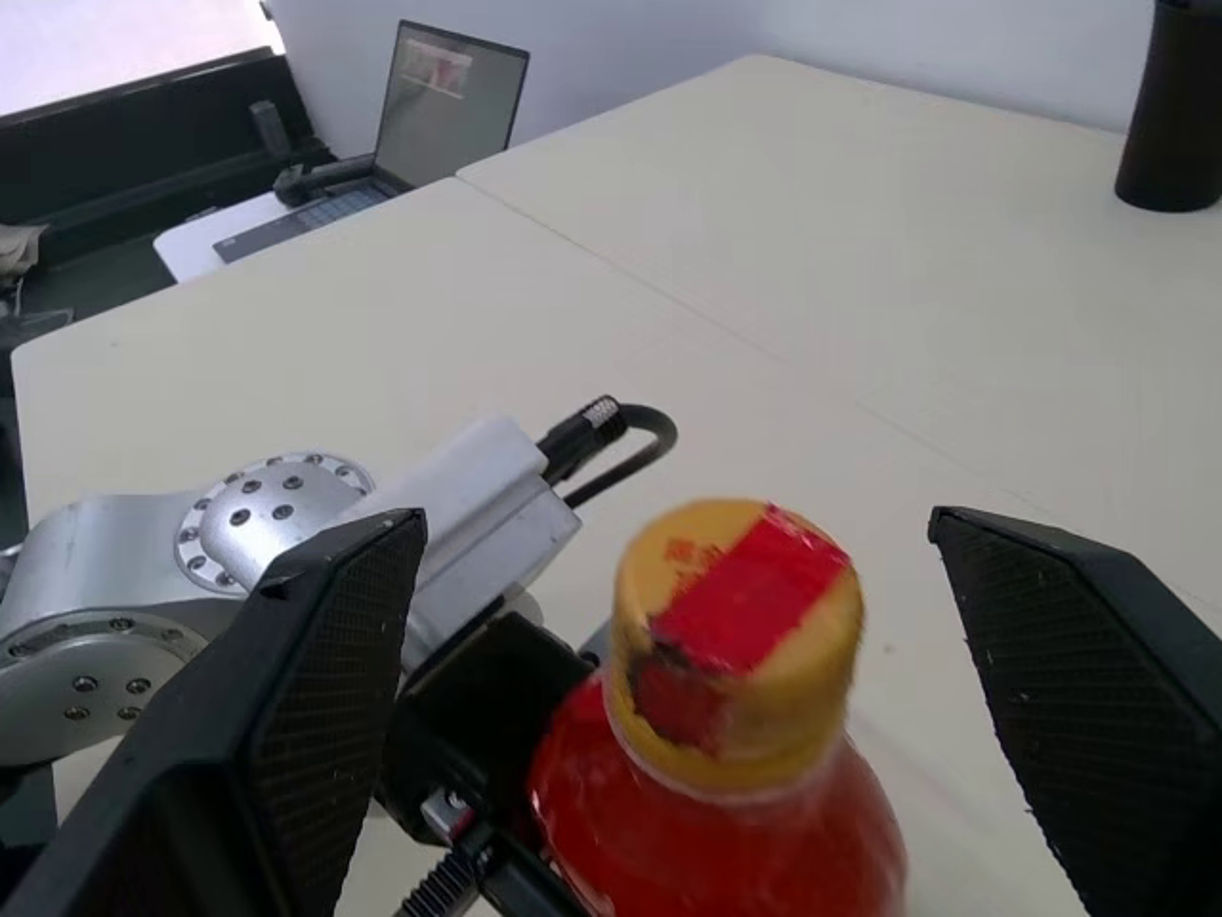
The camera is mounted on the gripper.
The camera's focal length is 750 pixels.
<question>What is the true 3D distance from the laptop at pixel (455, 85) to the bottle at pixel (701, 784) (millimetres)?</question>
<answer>1099</answer>
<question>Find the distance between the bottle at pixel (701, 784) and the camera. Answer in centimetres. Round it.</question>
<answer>8</answer>
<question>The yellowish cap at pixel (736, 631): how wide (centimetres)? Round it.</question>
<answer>3</answer>
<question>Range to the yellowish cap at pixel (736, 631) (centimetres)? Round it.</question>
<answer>8</answer>
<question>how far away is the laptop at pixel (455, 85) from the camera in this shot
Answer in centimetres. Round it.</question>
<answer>102</answer>
